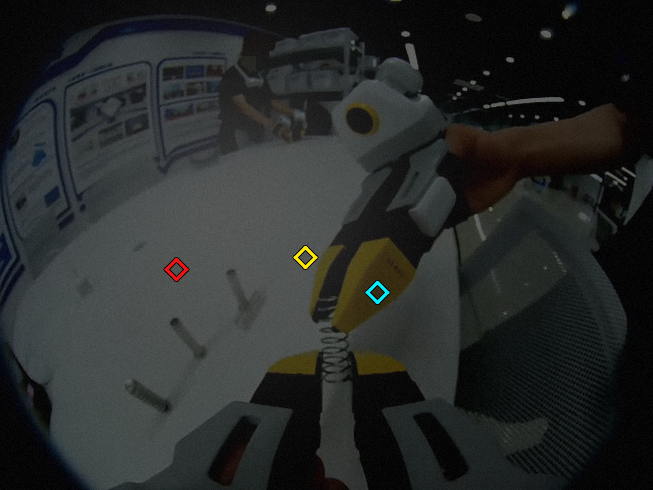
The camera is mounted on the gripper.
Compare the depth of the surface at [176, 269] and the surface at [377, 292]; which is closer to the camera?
the surface at [377, 292]
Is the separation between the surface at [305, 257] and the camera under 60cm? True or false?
true
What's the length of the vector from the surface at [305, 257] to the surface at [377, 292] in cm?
22.8cm
